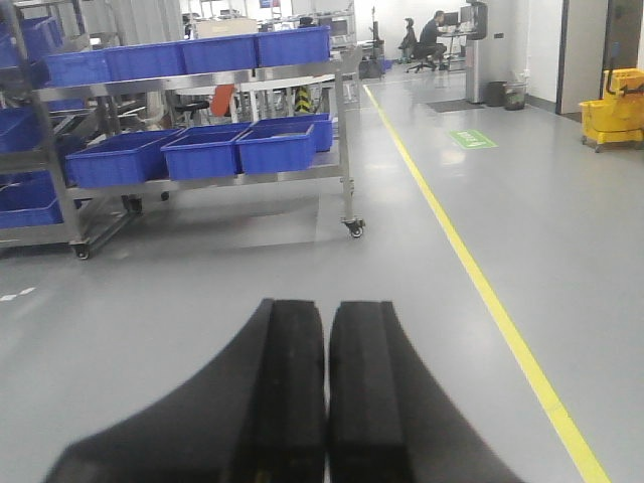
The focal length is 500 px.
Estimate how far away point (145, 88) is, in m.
2.36
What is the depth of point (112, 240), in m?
2.86
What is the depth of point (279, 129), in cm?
281.5
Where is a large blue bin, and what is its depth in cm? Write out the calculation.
Location: (303, 45)
Endpoints: (258, 50), (330, 43)
Size in pixels = √((330 - 258)² + (50 - 43)²) = 72 px
True size ≈ 34.0 cm
Depth = focal length × true size / size in pixels = 500 × 34.0 / 72 = 236.1 cm
